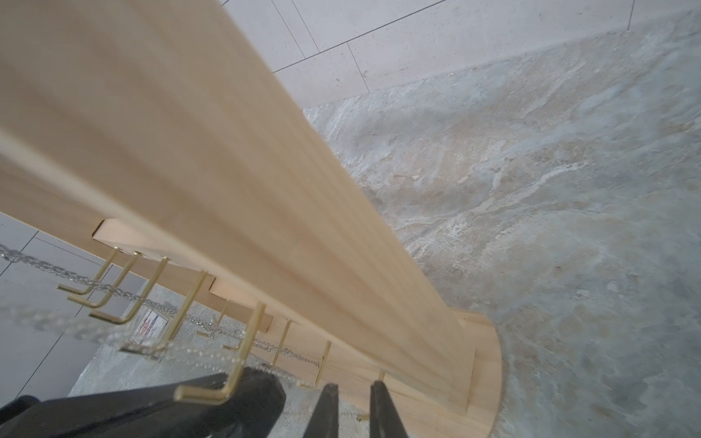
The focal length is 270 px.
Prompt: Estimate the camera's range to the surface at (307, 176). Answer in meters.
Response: 0.056 meters

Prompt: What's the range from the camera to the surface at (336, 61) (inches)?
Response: 19.5 inches

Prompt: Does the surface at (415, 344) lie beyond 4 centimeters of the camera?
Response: Yep

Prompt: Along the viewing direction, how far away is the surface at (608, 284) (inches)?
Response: 7.1 inches

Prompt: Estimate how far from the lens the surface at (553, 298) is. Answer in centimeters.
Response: 19.2 centimeters

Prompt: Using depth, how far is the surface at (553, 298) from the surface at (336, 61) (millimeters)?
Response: 464 millimeters

